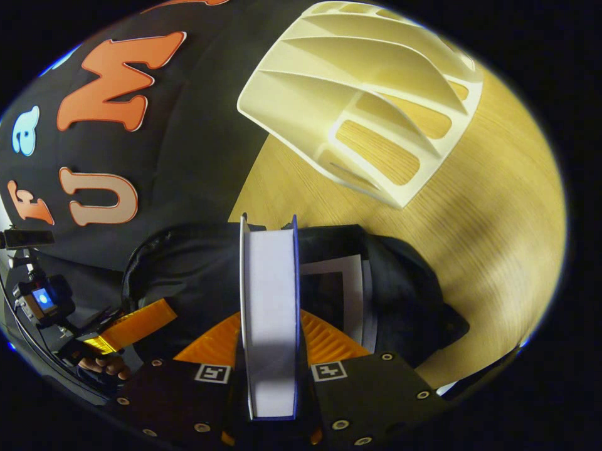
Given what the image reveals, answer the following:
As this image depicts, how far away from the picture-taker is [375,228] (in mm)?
247

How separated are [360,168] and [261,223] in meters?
0.331

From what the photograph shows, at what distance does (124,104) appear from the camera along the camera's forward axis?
25.1 centimetres

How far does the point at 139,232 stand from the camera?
618mm

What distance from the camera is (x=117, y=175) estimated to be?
1.305 ft

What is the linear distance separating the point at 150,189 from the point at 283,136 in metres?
0.551

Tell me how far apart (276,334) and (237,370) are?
0.143 feet

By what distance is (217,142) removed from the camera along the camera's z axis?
0.505 metres

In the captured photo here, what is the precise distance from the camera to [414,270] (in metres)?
0.180

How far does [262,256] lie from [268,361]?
79 millimetres

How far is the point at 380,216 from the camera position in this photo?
0.801 feet

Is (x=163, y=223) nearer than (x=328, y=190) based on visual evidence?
No

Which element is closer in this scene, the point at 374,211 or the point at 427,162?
the point at 427,162

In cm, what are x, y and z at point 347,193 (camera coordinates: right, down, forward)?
(7.1, -5.4, 29.8)

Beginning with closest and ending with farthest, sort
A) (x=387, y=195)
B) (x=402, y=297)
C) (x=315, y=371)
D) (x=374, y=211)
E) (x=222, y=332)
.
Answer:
(x=315, y=371) → (x=222, y=332) → (x=402, y=297) → (x=387, y=195) → (x=374, y=211)

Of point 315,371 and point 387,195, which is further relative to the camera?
point 387,195

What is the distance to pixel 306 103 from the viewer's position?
273 millimetres

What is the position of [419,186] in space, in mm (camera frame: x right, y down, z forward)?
(138, -50, 201)

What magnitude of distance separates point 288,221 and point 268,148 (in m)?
0.291

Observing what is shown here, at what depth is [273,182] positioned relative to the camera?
1.659ft

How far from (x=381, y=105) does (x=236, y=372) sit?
1.199 ft

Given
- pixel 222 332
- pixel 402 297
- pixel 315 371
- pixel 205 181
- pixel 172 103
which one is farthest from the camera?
pixel 205 181

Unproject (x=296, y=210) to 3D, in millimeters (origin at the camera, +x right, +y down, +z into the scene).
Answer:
(-9, -34, 408)
